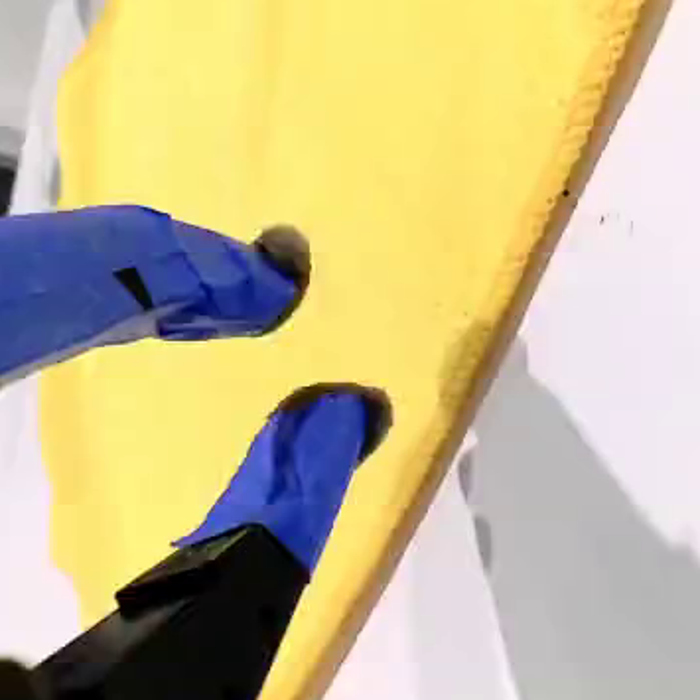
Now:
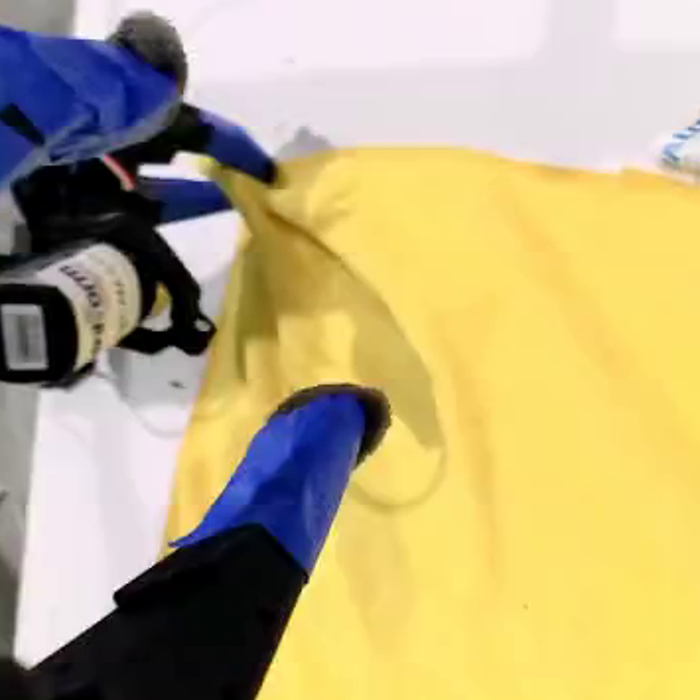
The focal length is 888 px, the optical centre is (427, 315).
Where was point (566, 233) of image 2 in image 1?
out of view
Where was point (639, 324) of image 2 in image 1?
out of view
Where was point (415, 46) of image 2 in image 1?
out of view
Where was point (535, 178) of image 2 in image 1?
out of view
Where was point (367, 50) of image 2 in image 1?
out of view
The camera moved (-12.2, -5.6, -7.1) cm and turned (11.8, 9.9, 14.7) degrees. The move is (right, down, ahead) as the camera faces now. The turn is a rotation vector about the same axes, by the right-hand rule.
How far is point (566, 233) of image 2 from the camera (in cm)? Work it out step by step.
In image 1: out of view, so can't triangulate
Depth ≈ 28.7 cm
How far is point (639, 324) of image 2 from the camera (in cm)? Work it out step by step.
In image 1: out of view, so can't triangulate
Depth ≈ 26.8 cm
